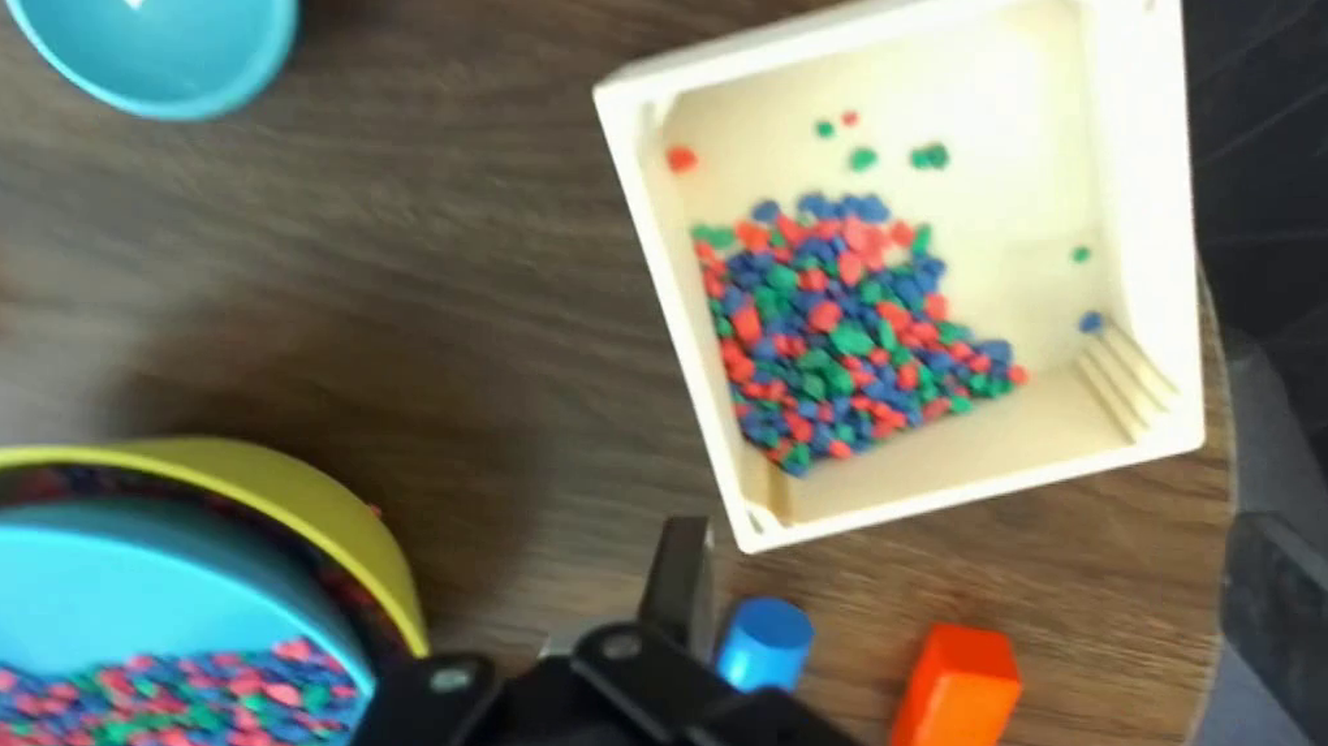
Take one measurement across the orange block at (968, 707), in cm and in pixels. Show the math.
Real span: about 3.8 cm
Edges: (907, 686), (1007, 721)
Span in pixels = sqrt((1007 - 907)^2 + (721 - 686)^2) = 106 px
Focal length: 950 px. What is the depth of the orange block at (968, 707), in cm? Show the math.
Depth = focal length * real span / span in pixels = 950 * 3.8 / 106 = 34.1 cm
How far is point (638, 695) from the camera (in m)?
0.105
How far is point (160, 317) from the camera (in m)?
0.297
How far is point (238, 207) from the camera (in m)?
0.283
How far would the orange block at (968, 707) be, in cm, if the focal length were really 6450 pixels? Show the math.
Depth = focal length * real span / span in pixels = 6450 * 3.8 / 106 = 231.2 cm
